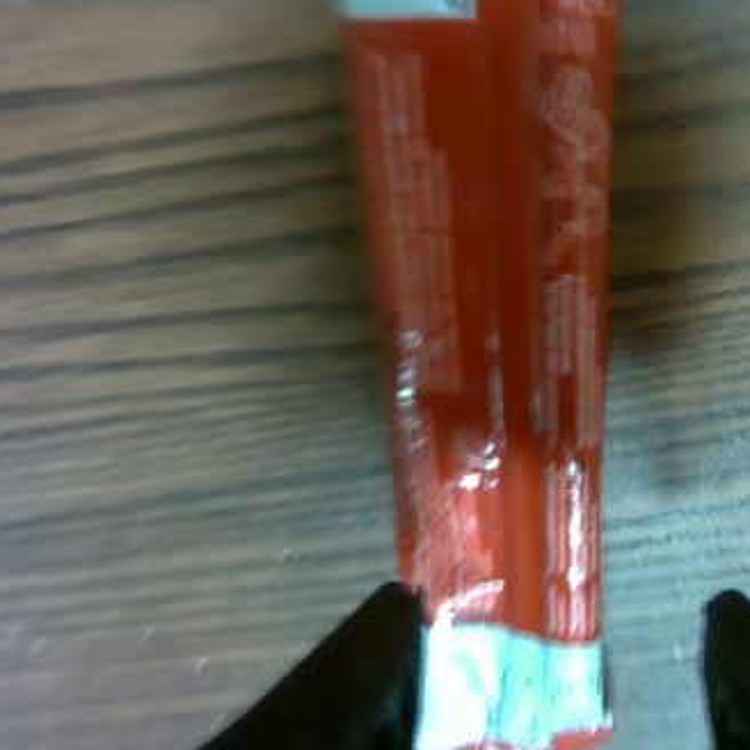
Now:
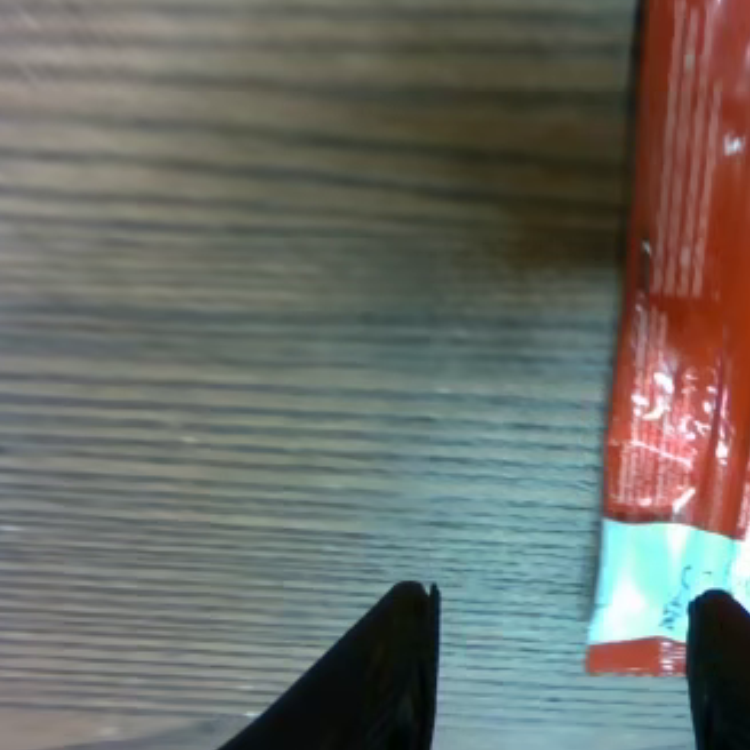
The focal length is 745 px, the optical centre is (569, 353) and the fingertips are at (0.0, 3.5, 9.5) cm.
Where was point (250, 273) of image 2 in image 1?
[38, 475]
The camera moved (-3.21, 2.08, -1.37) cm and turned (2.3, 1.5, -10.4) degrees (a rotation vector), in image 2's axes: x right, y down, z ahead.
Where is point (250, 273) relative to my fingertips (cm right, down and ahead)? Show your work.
In image 1: (38, 475)
Lens distortion: small
Without the rotation = (38, 475) rotated by (-2.3, -1.5, 10.4) degrees = (-11, 406)
Shift in x = -11 − 250 = -261 px
Pixels from centre = -11 − 569 = -580 px
Depth = (focal length × move right − pixels from centre × move ahead) / shift = (745 × (-3.21) − (-580) × (-1.37)) / (-261) = (-2391.45 − 794.6) / (-261) = -3186.05 / (-261) = 12.2 cm
Right of the camera = (x − centre x) × depth / focal length = (250 − 569) × 12.2 / 745 = -5.2 cm
Down from the camera = (y − centre y) × depth / focal length = (273 − 353) × 12.2 / 745 = -1.3 cm
Offset = (right, down, depth) − fingertips = (-5.2, -1.3, 12.2) − (0.0, 3.5, 9.5) = (-5.2, -4.8, 2.7) cm
Between the fingers? no
